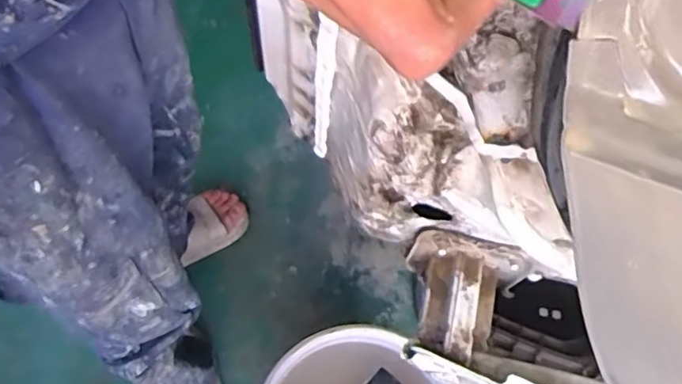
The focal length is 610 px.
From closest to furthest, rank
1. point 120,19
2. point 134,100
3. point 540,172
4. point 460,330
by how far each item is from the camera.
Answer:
point 540,172 < point 120,19 < point 134,100 < point 460,330

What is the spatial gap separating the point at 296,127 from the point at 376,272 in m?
0.533

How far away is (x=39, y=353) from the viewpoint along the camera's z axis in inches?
46.63

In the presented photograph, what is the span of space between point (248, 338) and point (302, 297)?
0.132 meters

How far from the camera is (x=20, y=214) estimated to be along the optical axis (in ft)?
1.565

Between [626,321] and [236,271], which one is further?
[236,271]

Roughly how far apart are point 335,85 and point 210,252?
2.140 feet

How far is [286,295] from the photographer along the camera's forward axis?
46.19 inches

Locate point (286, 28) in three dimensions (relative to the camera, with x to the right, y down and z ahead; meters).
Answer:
(-0.053, -0.151, 0.585)

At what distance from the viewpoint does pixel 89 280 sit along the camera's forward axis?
1.863 feet

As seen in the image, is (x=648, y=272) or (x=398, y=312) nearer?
(x=648, y=272)

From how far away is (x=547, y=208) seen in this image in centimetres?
47.9

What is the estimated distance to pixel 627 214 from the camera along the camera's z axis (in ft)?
0.770

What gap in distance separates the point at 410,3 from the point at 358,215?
21.65 inches

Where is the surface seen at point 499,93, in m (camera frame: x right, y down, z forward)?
(0.103, -0.063, 0.414)

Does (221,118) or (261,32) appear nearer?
(261,32)

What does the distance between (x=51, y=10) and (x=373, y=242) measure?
913mm

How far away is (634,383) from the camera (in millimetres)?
287

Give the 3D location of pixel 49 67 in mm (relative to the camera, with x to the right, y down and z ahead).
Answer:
(-220, -93, 457)

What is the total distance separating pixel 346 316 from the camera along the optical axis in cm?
117.0

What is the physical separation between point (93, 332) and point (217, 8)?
88.4 centimetres

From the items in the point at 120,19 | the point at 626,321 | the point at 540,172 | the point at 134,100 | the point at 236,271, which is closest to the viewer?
the point at 626,321

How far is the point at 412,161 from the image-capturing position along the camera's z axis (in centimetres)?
55.8
